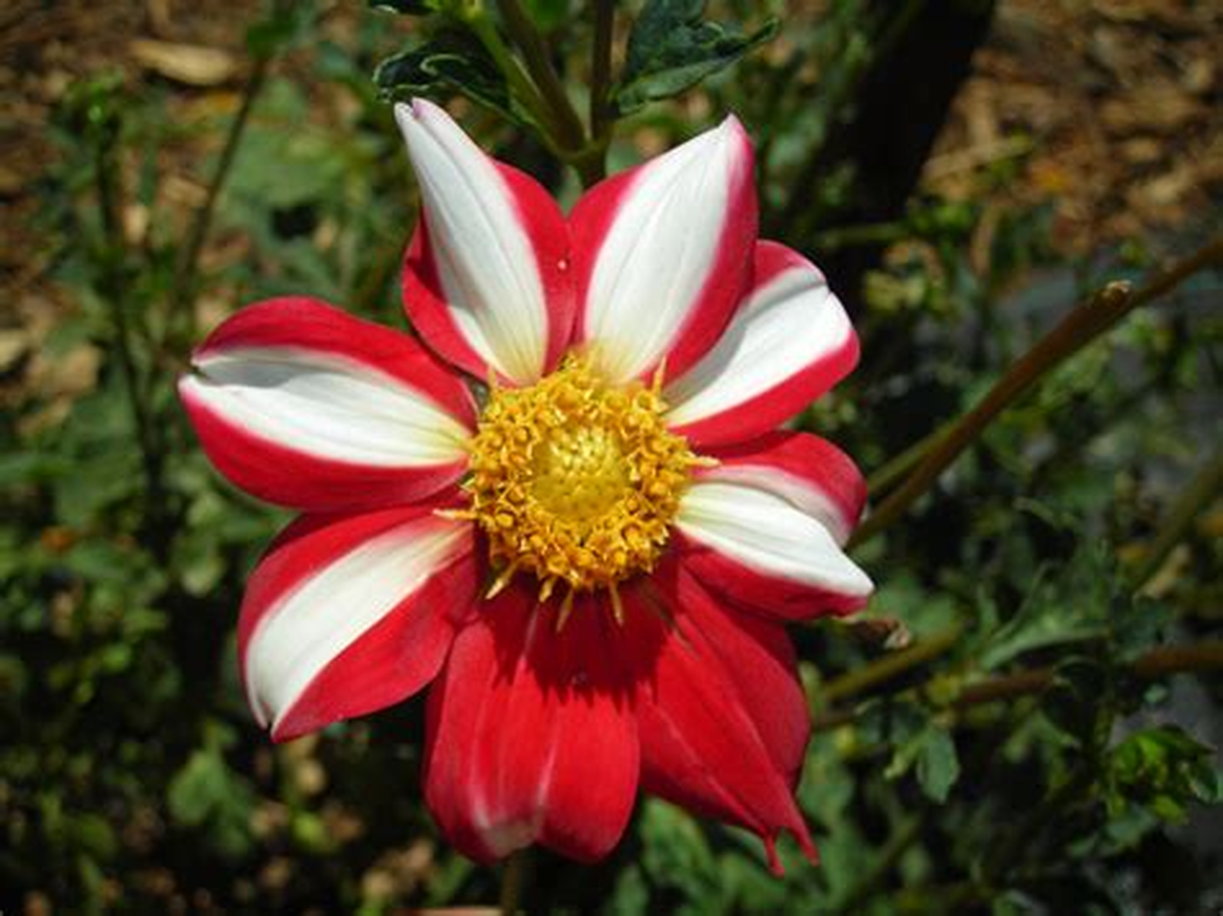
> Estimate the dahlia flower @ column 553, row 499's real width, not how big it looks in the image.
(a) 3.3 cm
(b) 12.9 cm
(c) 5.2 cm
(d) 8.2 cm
d
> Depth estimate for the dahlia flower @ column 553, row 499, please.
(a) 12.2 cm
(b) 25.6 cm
b
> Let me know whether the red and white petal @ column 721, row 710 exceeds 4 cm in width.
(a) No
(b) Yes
a
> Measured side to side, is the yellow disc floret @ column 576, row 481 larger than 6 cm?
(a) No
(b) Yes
a
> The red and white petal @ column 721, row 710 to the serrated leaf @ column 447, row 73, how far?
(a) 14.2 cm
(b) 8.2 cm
b
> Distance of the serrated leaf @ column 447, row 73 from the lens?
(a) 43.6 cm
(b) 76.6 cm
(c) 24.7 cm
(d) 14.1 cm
c
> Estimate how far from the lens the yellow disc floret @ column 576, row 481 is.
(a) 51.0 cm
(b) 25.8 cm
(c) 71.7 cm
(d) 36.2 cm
b
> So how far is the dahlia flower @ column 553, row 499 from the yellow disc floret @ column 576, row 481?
0.4 cm
